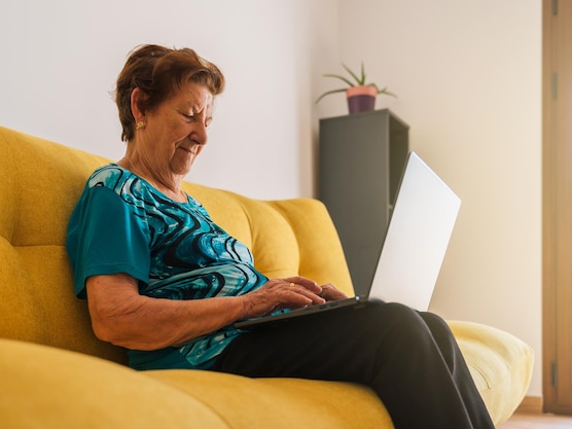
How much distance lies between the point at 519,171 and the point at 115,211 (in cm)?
250

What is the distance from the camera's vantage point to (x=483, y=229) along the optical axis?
10.1ft

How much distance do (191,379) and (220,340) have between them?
279 mm

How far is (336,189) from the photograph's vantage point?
10.2 ft

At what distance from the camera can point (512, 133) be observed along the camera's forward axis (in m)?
3.06

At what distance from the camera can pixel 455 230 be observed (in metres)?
3.14

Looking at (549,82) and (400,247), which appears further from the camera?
(549,82)

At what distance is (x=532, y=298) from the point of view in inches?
118

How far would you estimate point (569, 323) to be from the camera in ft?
9.64

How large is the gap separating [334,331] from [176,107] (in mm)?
601

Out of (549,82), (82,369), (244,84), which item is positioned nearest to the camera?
(82,369)

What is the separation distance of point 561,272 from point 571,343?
35 centimetres

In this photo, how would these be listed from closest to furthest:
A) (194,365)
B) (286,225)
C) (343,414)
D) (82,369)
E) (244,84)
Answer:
(82,369) < (343,414) < (194,365) < (286,225) < (244,84)

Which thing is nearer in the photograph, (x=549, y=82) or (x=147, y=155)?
(x=147, y=155)

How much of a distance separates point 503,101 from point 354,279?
47.5 inches

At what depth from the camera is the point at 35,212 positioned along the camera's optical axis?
3.55ft

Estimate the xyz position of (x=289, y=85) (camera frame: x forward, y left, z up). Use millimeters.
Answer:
(2920, -18, 632)

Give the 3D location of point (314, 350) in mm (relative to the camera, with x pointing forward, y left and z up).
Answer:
(1063, -51, -243)

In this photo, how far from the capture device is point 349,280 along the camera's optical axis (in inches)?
89.5

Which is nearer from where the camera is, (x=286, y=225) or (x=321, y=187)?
(x=286, y=225)

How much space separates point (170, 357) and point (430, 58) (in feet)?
8.64

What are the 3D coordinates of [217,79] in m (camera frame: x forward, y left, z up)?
(1.37, 0.16, 0.31)

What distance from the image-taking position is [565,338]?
2.95 meters
